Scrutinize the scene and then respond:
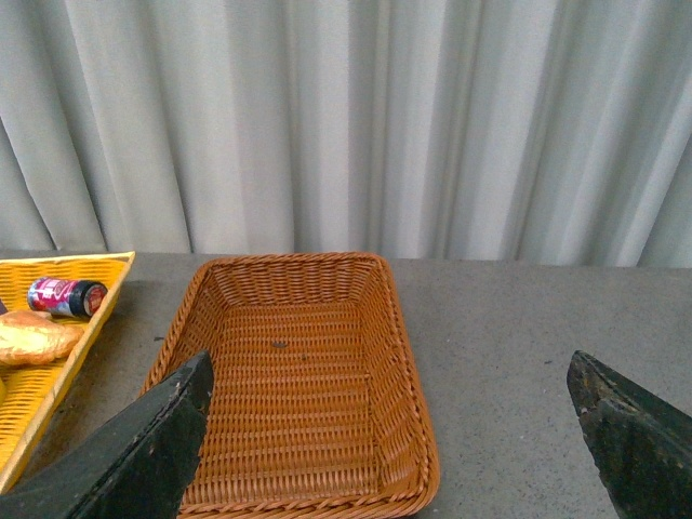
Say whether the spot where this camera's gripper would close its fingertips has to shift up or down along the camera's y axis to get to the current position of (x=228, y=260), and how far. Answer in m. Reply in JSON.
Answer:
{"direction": "up", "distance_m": 0.029}

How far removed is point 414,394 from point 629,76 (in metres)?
0.511

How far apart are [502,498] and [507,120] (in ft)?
1.591

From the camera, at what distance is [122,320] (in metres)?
0.571

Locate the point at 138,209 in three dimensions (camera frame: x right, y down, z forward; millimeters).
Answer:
(-327, -88, 675)

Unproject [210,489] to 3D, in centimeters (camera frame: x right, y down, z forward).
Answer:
(-11.3, 18.7, 35.6)

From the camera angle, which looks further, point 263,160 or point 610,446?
point 263,160

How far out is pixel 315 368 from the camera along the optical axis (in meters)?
0.480

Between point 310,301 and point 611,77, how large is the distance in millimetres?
501

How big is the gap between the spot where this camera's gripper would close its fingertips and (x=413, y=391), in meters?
0.302

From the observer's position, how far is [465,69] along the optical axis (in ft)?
1.975

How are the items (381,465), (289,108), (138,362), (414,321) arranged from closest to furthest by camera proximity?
(381,465), (138,362), (414,321), (289,108)

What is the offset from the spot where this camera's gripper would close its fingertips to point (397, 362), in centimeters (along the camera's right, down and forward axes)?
(4.2, 7.4, 32.5)

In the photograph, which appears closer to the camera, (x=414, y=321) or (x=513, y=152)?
(x=414, y=321)

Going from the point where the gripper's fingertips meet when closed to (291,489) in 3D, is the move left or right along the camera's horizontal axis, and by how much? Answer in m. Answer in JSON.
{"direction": "left", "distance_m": 0.054}

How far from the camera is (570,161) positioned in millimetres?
648

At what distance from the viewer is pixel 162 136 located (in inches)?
24.53

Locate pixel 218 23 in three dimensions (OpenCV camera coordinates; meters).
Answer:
(-0.157, -0.298, 0.527)

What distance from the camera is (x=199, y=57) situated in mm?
563

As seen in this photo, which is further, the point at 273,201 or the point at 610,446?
the point at 273,201

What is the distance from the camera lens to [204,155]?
2.105ft

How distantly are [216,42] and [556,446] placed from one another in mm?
598

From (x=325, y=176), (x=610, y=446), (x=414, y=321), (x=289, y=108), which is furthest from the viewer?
(x=325, y=176)

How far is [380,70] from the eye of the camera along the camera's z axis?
23.82 inches

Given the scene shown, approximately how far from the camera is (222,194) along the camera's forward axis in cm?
66.9

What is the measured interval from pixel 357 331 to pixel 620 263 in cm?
48.2

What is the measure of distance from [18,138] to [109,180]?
0.122 metres
